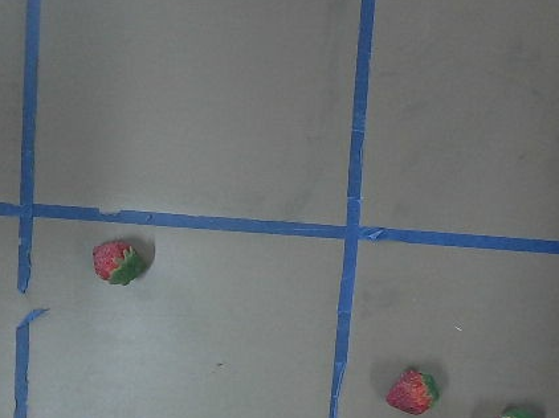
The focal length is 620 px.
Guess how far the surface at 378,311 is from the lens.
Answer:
In camera coordinates, the surface at 378,311 has a depth of 46.2 cm.
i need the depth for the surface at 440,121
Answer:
The depth at the surface at 440,121 is 45.4 cm.
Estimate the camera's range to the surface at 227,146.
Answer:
The surface at 227,146 sits 46.7 cm from the camera.
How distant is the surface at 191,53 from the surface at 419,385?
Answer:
As the crow flies, the surface at 419,385 to the surface at 191,53 is 29.5 cm.
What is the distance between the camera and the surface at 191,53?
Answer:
The surface at 191,53 sits 46.7 cm from the camera.
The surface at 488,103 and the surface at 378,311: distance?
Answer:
The distance separating the surface at 488,103 and the surface at 378,311 is roughly 17.6 cm.
